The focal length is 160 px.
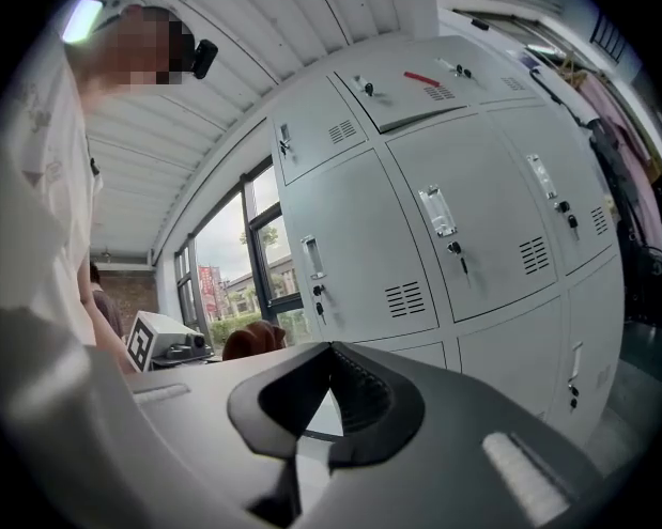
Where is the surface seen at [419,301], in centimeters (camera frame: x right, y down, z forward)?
(17.3, 7.3, 28.8)

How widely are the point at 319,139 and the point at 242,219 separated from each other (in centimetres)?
189.5

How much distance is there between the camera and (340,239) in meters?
0.362

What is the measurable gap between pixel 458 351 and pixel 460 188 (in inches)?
12.73

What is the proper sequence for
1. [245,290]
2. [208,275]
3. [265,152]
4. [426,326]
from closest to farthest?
[426,326]
[265,152]
[245,290]
[208,275]

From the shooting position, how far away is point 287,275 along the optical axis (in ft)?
4.764

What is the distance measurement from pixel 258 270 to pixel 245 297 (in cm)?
62.9

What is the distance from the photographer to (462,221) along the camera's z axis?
254mm

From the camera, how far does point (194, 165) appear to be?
1534 mm

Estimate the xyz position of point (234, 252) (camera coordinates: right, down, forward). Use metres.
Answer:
(-1.295, -0.158, 1.984)

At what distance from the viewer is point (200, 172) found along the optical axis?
60.60 inches

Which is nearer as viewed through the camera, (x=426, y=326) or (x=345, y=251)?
(x=426, y=326)

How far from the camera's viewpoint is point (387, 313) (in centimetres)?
31.4

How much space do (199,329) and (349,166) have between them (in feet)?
11.374

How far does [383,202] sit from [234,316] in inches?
93.81

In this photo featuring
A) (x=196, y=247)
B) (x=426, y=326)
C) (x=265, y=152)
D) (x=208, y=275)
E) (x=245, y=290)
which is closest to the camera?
(x=426, y=326)

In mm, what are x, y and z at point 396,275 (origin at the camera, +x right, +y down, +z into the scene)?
(130, 21, 309)

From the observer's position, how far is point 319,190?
38.9 centimetres

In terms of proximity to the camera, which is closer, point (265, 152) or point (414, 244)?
point (414, 244)

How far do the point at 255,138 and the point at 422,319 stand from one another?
2025mm

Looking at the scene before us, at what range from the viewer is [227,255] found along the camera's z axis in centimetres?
208.0

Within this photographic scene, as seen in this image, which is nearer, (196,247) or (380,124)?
(380,124)

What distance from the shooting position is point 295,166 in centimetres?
42.7
